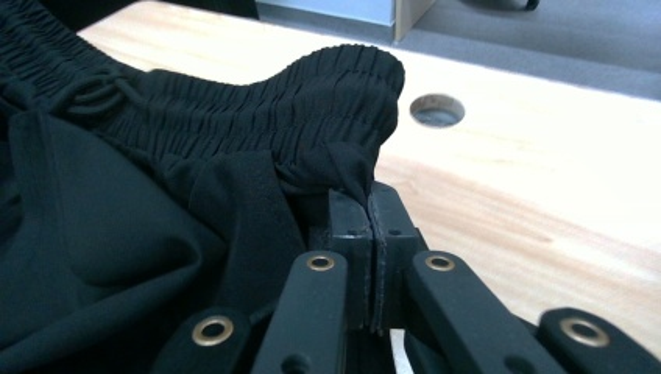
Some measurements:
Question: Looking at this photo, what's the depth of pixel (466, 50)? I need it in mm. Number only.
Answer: 1399

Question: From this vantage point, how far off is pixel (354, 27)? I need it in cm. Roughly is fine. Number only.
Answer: 158

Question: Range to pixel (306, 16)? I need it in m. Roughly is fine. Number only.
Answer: 1.68

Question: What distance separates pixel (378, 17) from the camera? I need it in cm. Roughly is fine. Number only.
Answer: 149

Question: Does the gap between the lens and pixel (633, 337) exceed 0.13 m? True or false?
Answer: true

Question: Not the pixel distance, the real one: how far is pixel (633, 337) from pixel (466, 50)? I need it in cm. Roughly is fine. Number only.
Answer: 143

